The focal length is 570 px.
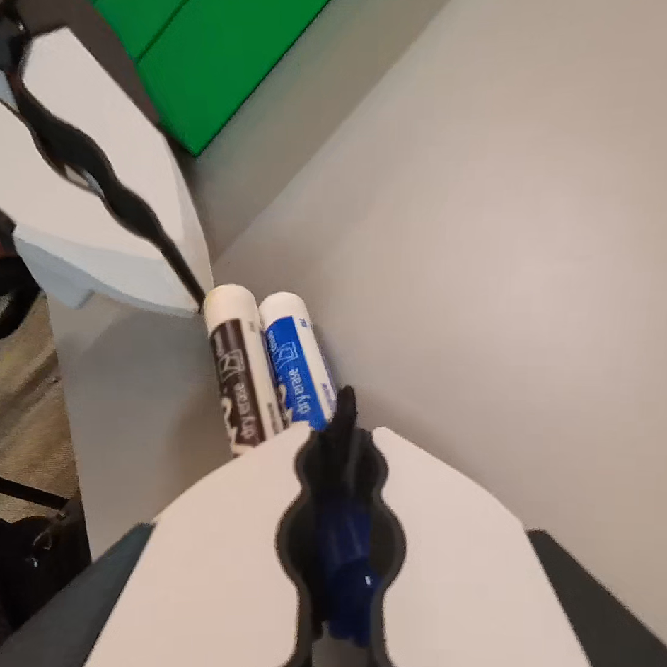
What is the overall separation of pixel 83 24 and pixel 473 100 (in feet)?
0.440

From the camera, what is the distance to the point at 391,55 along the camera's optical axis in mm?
281

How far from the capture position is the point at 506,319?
6.82 inches

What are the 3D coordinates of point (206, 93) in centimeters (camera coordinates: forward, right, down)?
(32.5, -6.3, -11.2)

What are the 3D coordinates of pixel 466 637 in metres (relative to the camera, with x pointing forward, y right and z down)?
(0.069, 0.018, 0.041)

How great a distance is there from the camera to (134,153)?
0.202 m

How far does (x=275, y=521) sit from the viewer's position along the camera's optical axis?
0.303 feet

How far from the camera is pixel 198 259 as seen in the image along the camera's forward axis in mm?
201

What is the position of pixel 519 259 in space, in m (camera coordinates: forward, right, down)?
(0.183, 0.057, -0.019)

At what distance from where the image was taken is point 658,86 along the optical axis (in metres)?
0.189

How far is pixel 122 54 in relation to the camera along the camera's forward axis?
21.6 cm

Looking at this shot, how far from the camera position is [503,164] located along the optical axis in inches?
8.18

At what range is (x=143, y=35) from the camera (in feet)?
0.977
